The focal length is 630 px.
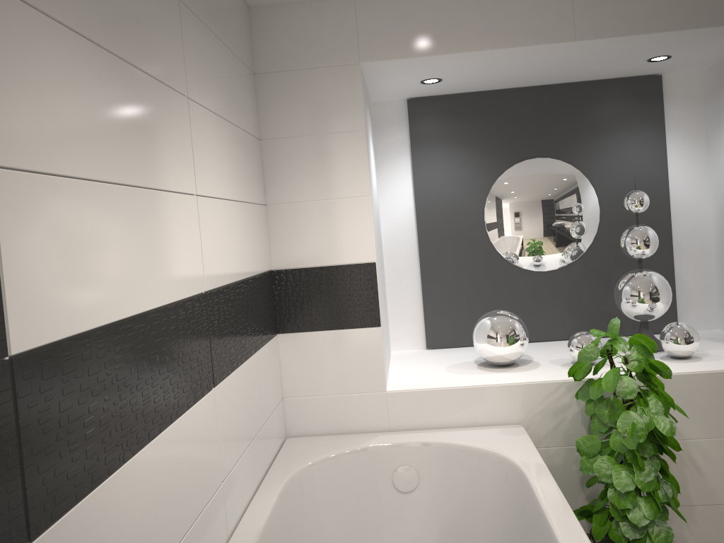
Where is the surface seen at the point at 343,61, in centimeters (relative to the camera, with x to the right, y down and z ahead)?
(-8, -80, 264)

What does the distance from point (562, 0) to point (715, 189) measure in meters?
1.47

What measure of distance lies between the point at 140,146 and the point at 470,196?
229 cm

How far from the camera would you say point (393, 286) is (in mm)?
3515

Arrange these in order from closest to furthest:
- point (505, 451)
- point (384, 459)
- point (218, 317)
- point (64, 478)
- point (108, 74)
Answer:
1. point (64, 478)
2. point (108, 74)
3. point (218, 317)
4. point (505, 451)
5. point (384, 459)

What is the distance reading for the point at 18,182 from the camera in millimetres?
970

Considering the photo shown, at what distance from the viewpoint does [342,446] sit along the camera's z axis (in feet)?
8.35

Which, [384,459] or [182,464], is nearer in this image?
[182,464]

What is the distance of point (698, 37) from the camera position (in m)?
2.68

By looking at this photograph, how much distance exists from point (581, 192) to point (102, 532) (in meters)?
2.90

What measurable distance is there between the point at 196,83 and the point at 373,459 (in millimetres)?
1591

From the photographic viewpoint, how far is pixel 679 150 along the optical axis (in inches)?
133

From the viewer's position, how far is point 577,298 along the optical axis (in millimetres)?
3421

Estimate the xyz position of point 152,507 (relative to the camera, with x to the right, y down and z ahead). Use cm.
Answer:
(-45, 55, 135)

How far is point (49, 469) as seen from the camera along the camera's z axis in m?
0.99

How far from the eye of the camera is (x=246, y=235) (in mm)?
2319

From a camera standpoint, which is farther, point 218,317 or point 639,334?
point 639,334

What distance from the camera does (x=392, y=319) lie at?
3.52 metres

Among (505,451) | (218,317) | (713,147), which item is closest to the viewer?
(218,317)

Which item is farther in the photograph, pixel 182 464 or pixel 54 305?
pixel 182 464

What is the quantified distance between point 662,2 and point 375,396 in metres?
2.01

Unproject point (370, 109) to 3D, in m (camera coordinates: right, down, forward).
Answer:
(0.05, -0.76, 3.36)

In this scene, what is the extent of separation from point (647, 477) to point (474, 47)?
1.79 m
